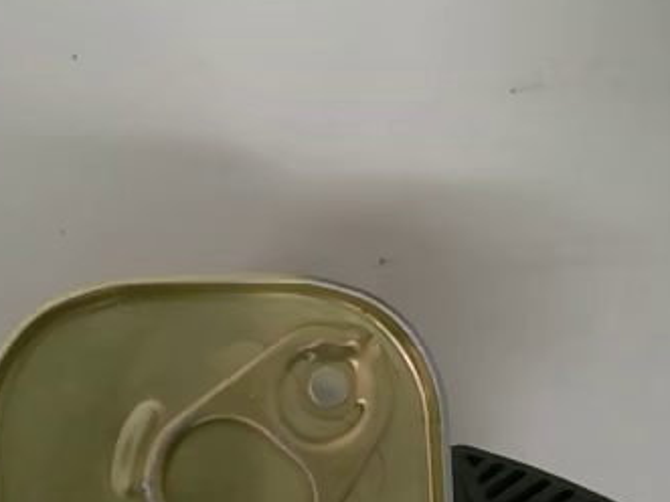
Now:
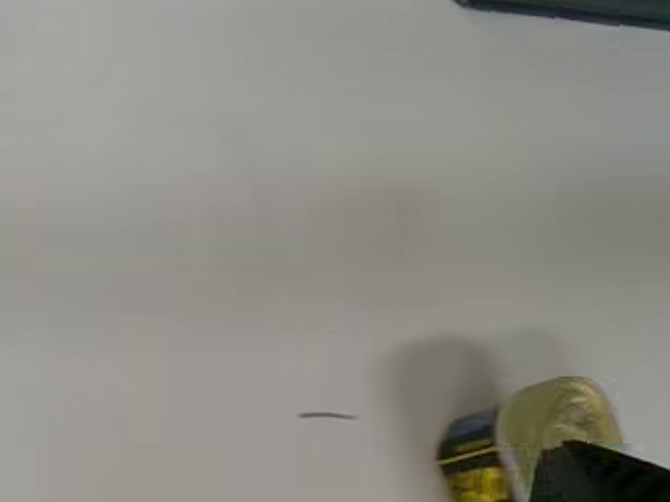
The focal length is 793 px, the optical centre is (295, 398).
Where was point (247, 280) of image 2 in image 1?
out of view
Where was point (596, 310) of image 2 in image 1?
out of view
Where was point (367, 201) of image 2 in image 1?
out of view
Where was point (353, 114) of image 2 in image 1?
out of view
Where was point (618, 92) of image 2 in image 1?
out of view
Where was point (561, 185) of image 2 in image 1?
out of view
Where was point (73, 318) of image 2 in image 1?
out of view
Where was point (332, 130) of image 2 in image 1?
out of view
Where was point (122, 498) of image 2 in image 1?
out of view
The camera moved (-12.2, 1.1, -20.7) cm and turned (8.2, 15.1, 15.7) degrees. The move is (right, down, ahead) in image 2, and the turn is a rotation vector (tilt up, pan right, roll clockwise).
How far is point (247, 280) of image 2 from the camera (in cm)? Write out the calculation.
Same point in image 1: out of view, so can't triangulate
Depth by eye ≈ 31.1 cm
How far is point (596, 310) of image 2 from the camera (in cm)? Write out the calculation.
Same point in image 1: out of view, so can't triangulate
Depth by eye ≈ 37.8 cm
